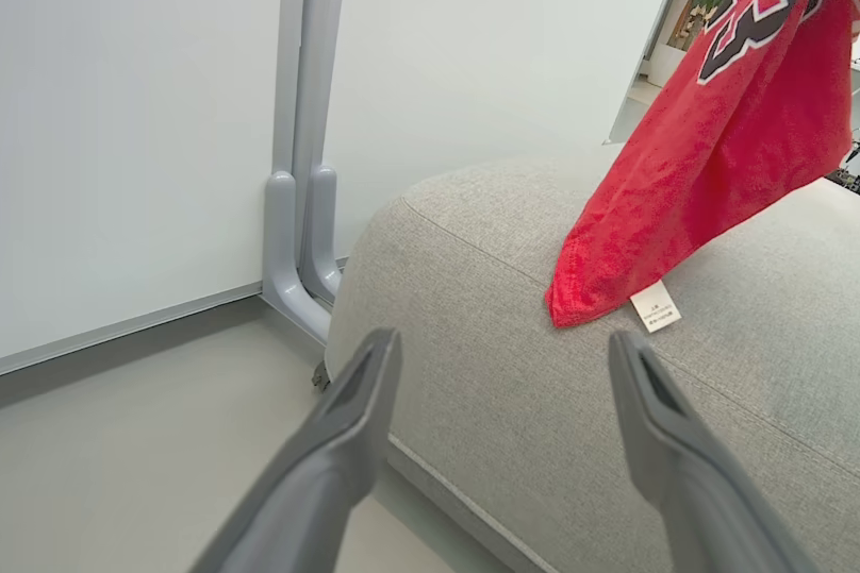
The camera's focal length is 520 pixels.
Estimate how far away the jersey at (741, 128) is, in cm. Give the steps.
Physical size ≈ 11.8 cm
Endpoints: (668, 80), (817, 179)
Size in pixels = √((817 - 668)² + (179 - 80)²) = 179 px
Depth = focal length · physical size / size in pixels = 520 · 11.8 / 179 = 34.3 cm
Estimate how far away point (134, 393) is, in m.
0.62
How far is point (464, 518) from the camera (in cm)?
51.1
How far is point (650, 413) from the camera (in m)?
0.09
